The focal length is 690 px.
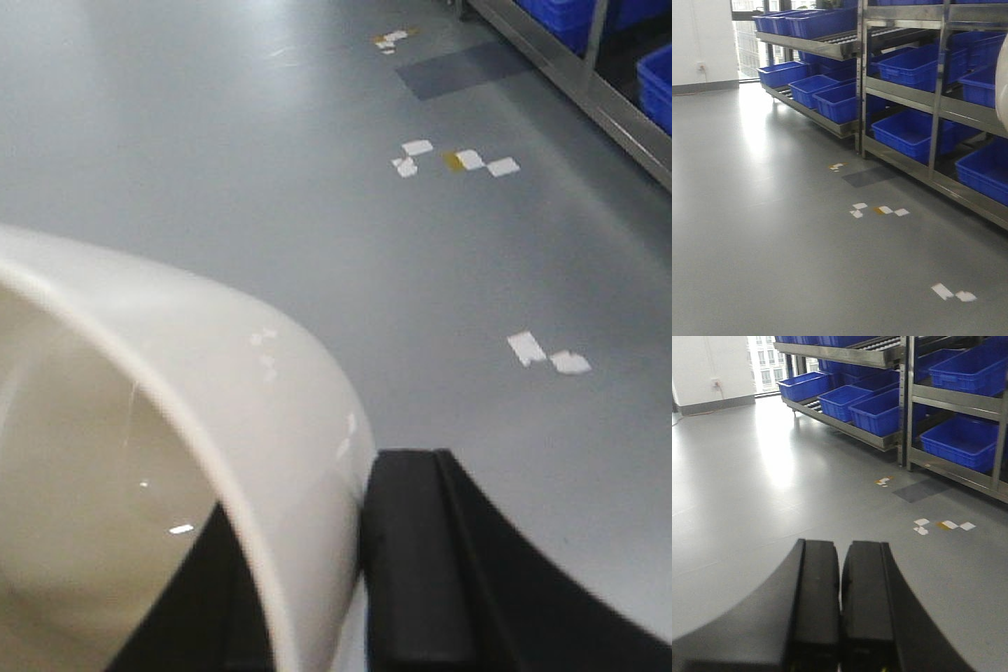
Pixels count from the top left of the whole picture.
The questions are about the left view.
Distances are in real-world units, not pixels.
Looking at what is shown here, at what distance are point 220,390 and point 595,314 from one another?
1.352m

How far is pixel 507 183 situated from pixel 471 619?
1.643m

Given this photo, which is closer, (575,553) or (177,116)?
(575,553)

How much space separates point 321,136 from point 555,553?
45.87 inches

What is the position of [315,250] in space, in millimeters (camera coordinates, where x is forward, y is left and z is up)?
(1534, 45, 191)

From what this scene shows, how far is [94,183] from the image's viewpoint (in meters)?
1.732

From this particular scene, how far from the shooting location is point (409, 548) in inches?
4.02

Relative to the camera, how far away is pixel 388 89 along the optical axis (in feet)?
6.388

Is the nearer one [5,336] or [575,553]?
[5,336]

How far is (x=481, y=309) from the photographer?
138.9 centimetres

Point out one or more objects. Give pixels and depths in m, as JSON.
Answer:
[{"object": "white bin", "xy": [104, 462], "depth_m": 0.193}]

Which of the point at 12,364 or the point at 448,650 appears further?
the point at 12,364

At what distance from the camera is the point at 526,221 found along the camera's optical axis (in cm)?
152.5

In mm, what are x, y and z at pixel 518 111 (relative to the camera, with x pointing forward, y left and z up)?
(1819, -481, 593)

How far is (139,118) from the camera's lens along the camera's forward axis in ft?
6.244

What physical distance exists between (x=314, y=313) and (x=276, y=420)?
137.8cm

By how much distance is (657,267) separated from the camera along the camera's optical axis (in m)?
1.422

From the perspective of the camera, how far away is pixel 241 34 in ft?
7.188
